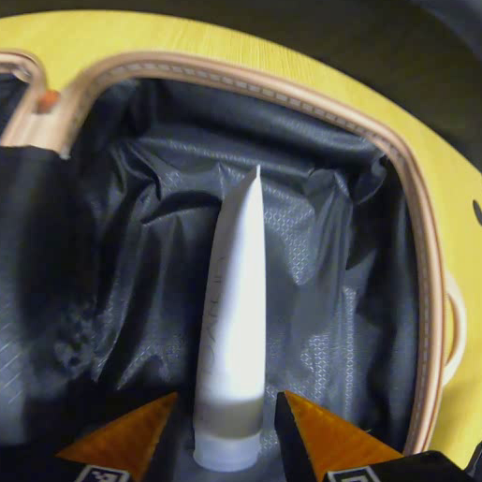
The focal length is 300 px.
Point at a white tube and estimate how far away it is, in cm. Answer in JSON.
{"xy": [229, 390], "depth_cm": 12.1}
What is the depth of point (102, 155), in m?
0.141
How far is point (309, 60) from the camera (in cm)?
26.2
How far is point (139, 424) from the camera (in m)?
0.099
